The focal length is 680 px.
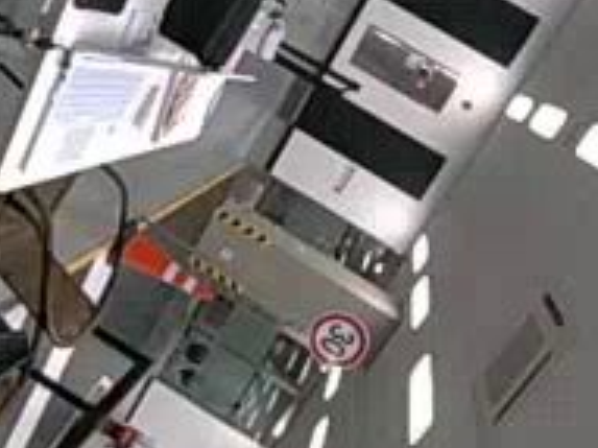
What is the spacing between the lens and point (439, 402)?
5016 mm

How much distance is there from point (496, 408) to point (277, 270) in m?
4.23

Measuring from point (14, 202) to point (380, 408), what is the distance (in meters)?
5.17

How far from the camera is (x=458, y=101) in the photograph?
353.02 inches

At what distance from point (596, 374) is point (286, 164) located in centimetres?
647.8

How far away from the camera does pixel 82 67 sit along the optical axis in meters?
1.15

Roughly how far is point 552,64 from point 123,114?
7609 mm

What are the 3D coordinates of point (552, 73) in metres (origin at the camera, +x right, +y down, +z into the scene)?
(2.796, -1.666, 7.851)

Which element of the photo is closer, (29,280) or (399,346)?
(29,280)

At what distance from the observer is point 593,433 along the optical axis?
9.955 ft

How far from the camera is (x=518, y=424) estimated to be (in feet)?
12.22

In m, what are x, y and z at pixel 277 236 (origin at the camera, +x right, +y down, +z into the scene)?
(-0.281, 0.157, 8.180)

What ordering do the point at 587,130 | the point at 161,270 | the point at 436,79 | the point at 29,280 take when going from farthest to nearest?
1. the point at 436,79
2. the point at 587,130
3. the point at 161,270
4. the point at 29,280

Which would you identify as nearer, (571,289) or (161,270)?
(571,289)

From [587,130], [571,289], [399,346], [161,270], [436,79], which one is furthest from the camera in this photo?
[436,79]

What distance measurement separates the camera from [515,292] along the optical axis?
16.143 feet

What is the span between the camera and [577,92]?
639.3 cm

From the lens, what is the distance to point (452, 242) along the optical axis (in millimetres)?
7555

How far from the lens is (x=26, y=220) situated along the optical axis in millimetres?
1892

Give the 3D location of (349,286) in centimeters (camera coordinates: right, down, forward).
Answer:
(57.1, 74.5, 805.4)

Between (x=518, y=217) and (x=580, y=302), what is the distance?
208.4cm

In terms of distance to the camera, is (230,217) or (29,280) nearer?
(29,280)

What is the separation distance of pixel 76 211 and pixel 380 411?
12.015ft
